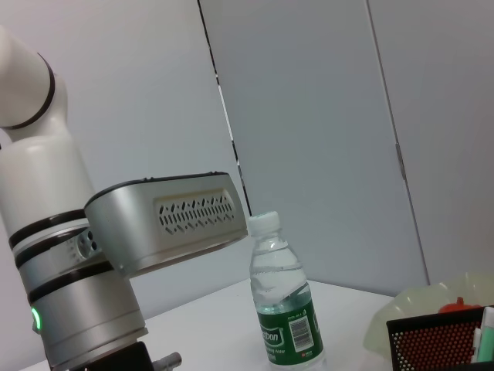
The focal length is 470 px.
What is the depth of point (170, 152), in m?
0.878
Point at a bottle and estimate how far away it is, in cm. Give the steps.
Location: (282, 310)
Endpoints: (253, 298), (309, 284)
Size in the image = sqrt((309 - 253)**2 + (298 - 284)**2) = 58 px
True size ~ 5.9 cm
Depth = focal length * true size / size in the image = 470 * 5.9 / 58 = 47.8 cm
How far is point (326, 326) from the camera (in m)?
0.616
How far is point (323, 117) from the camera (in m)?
0.694
